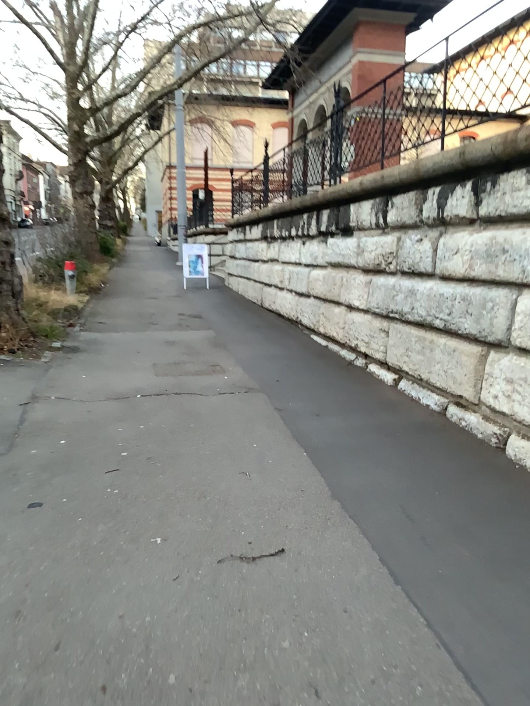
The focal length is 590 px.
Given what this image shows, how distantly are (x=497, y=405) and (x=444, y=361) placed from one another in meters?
0.72

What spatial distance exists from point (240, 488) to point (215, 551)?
690 millimetres

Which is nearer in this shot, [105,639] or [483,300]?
[105,639]

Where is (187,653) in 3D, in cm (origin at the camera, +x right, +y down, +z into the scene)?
(-27, 110, 210)

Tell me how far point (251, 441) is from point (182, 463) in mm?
599

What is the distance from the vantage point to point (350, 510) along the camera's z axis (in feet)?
10.4

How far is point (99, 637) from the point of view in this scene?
219 centimetres

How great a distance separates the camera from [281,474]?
363cm

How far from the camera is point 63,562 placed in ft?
8.80

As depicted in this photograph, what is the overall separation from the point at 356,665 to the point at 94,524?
155cm

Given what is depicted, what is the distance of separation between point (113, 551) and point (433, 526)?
1580 mm

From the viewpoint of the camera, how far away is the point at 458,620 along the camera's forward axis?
89.5 inches

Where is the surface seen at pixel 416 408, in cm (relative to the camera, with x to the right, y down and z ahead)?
(130, 53, 498)

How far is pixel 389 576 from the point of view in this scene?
8.39 feet

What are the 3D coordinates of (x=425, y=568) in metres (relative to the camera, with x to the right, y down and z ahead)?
(0.72, 0.99, 2.62)

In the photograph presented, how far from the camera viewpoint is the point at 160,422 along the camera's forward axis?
4.54m

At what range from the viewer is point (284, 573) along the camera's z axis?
2592 mm

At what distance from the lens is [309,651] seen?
6.93ft

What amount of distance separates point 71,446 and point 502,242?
335 cm
